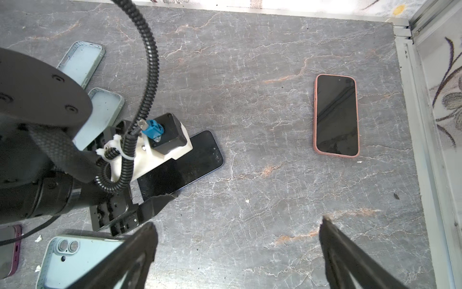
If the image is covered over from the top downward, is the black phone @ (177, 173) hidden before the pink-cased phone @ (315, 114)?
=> no
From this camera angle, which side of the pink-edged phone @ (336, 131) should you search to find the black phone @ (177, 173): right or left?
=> left
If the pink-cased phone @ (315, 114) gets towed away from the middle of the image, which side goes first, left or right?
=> right
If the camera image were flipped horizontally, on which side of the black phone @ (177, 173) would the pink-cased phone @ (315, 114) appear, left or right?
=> left
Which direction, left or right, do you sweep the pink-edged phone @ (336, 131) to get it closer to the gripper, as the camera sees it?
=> left
